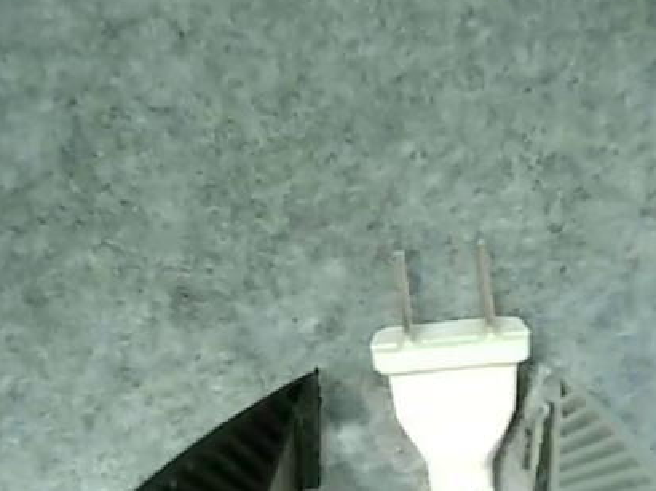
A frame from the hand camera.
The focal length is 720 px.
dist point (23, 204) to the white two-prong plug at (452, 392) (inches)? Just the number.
2.9
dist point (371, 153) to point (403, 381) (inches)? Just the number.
1.4
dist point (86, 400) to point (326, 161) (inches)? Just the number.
2.2
